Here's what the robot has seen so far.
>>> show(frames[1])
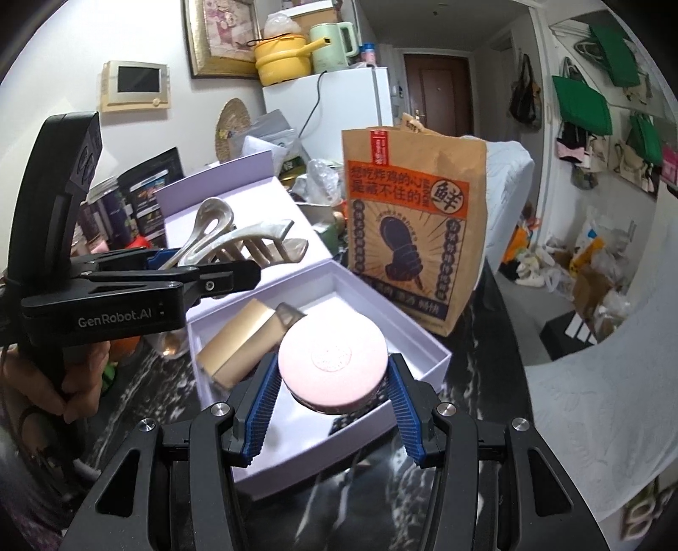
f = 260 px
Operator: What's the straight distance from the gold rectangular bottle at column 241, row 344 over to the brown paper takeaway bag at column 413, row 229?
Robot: ~22cm
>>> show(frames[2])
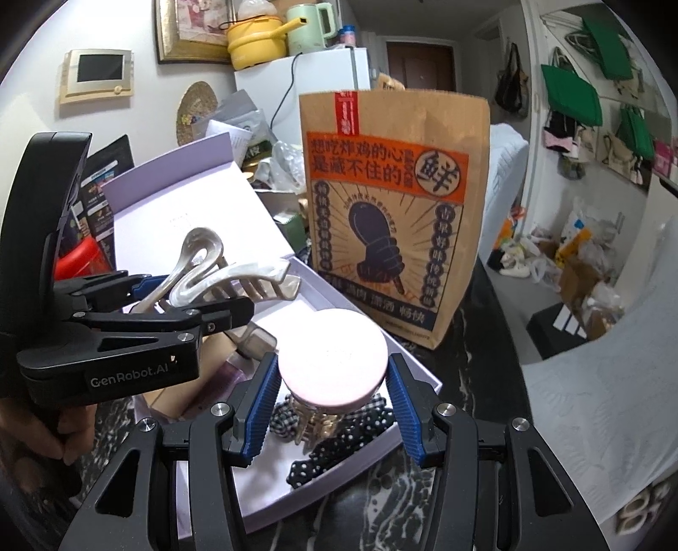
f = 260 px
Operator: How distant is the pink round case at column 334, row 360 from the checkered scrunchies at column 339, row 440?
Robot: ~10cm
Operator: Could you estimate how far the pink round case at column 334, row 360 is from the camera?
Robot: ~11cm
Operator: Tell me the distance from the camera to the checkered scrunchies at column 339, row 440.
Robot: ~17cm
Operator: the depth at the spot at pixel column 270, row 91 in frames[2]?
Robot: ~74cm
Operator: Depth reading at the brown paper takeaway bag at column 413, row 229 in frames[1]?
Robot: ~27cm
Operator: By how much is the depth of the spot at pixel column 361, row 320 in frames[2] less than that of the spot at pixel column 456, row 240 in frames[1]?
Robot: 11cm
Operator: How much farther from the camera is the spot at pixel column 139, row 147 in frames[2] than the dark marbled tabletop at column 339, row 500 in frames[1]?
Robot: 32cm
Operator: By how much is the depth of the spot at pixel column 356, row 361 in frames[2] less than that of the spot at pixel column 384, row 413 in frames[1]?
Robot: 9cm
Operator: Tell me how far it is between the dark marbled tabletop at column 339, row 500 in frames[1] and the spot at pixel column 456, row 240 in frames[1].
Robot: ~27cm
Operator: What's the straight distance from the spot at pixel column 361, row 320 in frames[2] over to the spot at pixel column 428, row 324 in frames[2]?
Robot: ~14cm
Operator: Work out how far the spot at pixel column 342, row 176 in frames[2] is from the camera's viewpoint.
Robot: ~21cm
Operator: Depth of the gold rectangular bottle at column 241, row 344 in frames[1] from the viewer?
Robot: ~26cm
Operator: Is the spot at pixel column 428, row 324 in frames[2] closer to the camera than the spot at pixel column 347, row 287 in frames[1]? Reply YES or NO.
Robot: YES
